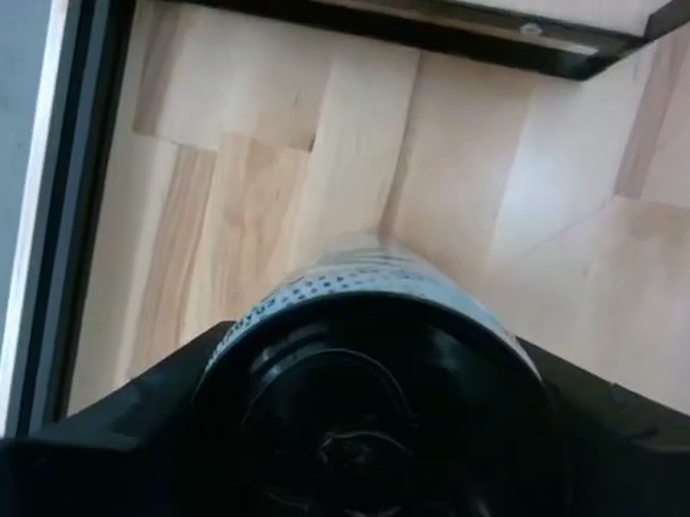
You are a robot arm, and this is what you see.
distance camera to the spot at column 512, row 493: 6.7 cm
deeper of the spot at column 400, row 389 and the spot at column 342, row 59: the spot at column 342, row 59
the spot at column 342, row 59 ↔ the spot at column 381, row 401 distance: 17.8 cm
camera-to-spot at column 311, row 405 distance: 6.5 cm
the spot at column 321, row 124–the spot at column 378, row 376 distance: 16.4 cm
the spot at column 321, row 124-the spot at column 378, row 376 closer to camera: the spot at column 378, row 376
